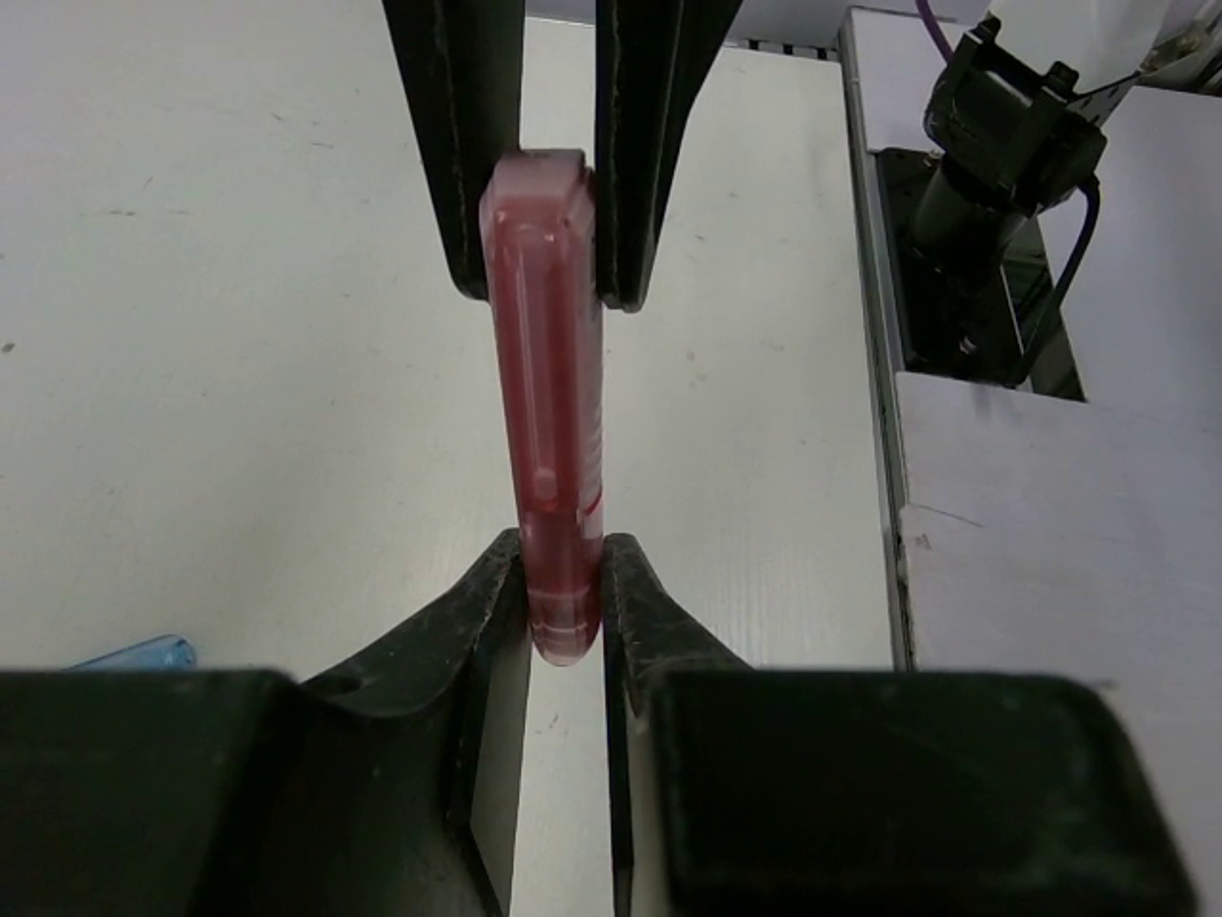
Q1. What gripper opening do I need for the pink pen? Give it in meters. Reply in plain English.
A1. Roughly 0.013 m.

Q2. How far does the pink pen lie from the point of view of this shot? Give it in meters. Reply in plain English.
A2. I'd say 0.082 m.

